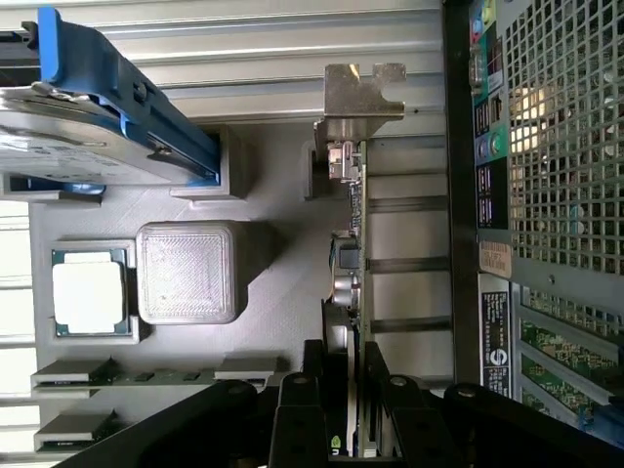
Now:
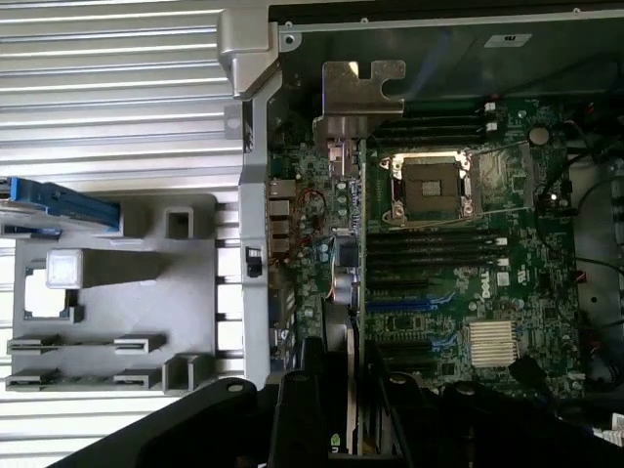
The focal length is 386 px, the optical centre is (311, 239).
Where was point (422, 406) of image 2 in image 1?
on the gripper
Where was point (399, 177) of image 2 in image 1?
out of view
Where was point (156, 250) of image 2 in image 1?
[267, 219]
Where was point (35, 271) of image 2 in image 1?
[68, 256]
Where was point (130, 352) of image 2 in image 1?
hidden
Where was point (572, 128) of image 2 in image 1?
out of view
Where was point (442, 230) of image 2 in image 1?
out of view
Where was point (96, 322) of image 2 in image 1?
[171, 340]
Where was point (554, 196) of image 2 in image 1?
out of view
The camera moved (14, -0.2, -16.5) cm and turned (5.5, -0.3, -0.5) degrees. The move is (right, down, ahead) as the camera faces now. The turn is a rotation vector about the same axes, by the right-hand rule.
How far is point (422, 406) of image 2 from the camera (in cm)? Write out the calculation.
Same point in image 1: it moves with the camera, so can't triangulate
Depth: about 9.2 cm
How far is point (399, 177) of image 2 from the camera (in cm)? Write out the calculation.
Same point in image 1: out of view, so can't triangulate
Depth: about 39.0 cm
